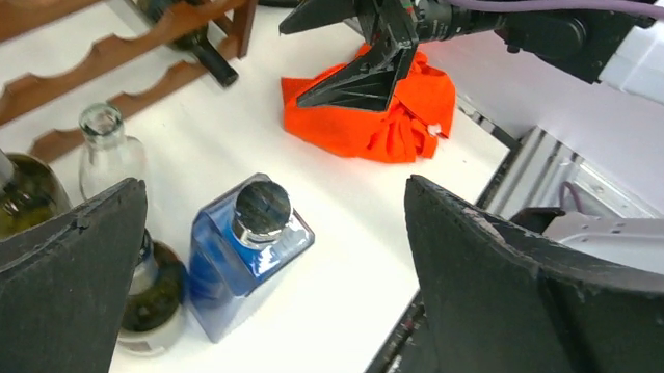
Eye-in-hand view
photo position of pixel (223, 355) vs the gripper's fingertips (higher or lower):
lower
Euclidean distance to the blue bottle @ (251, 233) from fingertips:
4.1 inches
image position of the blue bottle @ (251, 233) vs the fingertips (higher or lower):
lower
